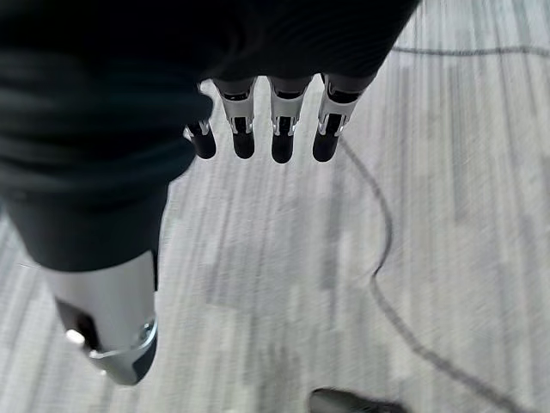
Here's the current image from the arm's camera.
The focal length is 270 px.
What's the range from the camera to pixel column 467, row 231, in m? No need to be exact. Looks like 0.51 m.
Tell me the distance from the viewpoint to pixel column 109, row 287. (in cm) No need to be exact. 6 cm from the camera.
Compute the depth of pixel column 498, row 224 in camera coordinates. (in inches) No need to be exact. 20 in from the camera.
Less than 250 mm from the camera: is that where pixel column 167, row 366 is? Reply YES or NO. NO
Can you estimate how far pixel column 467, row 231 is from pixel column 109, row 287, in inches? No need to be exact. It's about 24 in.
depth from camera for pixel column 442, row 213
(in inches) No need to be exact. Depth: 21 in.
